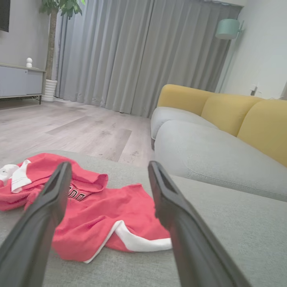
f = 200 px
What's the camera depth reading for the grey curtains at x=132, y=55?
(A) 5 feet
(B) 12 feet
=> B
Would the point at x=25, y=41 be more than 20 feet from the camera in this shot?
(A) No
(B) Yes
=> A
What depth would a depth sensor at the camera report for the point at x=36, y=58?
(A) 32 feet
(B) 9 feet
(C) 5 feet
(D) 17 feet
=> B
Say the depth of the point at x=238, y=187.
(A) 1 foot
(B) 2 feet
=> B
